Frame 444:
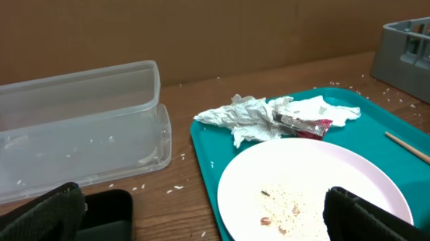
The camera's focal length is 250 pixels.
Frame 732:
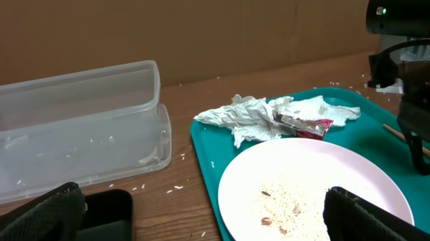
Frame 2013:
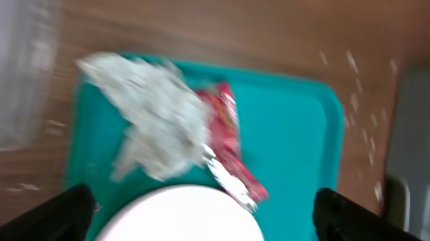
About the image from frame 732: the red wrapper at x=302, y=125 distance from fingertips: 0.29 m
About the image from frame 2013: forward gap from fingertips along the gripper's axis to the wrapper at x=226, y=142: 0.16 m
